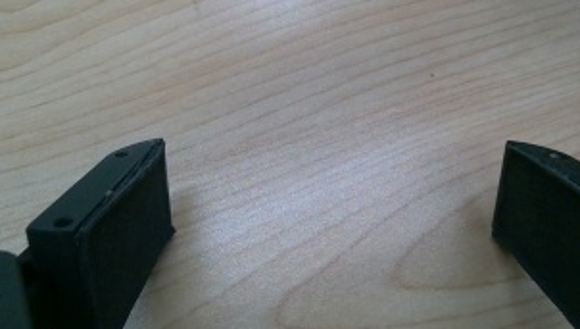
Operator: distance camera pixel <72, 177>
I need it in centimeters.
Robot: 11.0 centimeters
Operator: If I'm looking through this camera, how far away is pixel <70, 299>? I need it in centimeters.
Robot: 6.5 centimeters
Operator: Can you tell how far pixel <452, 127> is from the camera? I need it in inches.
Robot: 4.5 inches
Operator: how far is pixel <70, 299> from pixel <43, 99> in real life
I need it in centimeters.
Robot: 7.8 centimeters
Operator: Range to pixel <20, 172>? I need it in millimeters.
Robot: 111 millimeters
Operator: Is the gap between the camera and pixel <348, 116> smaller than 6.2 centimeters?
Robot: no
